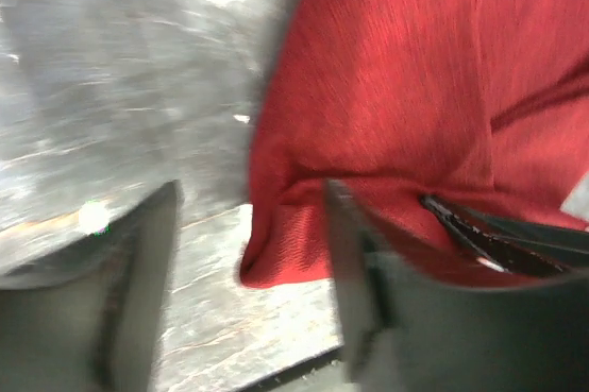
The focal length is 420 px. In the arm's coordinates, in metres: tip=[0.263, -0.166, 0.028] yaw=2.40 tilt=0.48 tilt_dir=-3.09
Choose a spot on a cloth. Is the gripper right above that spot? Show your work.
Cloth: at (432, 73)
Spot straight below the gripper: (231, 158)
Gap right in the image ≈ 0.088 m
Gap up in the image ≈ 0.025 m
Image right, in the arm's axes = (cos(yaw), sin(yaw)) = (cos(2.40), sin(2.40)) = (-0.737, 0.675)
Image up, in the arm's axes = (-sin(yaw), cos(yaw)) = (-0.675, -0.737)
Move = gap right · image right + gap up · image up = 0.088 · (-0.737, 0.675) + 0.025 · (-0.675, -0.737) = (-0.082, 0.041) m
Target = tip + move = (0.263, -0.166) + (-0.082, 0.041) = (0.181, -0.125) m
Distance to move = √((-0.082)² + 0.041²) = 0.092 m
Lined up (within 0.02 m)? 0.092 ≥ 0.02, so no
